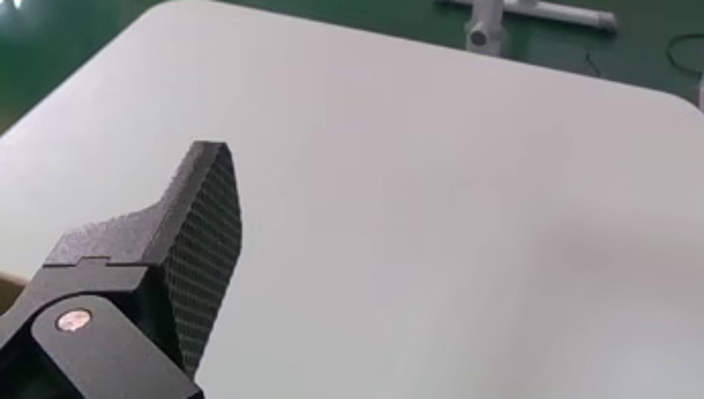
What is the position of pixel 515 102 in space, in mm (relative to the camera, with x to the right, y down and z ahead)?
(157, -92, 830)

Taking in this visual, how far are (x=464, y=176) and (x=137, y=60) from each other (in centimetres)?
35.5

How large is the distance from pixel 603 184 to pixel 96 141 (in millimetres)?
433

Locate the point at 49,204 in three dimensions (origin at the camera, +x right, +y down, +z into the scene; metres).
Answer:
(-0.230, 0.002, 0.718)

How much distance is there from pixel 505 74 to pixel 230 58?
0.27m

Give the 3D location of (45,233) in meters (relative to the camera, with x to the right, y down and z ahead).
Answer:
(-0.224, 0.023, 0.692)

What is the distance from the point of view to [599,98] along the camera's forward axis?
837 millimetres

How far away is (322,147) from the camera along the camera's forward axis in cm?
77.5

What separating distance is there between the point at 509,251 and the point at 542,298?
0.05 m

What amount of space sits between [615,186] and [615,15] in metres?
2.13

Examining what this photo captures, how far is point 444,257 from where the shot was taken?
66.8 centimetres

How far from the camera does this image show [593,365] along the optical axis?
588 mm

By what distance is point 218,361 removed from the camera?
1.960 feet

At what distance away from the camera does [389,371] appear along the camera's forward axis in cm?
58.9

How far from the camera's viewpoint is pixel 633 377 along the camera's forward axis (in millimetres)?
580

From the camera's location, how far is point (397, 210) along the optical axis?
27.88 inches

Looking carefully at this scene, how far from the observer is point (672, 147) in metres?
0.78

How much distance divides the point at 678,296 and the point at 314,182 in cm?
30.1
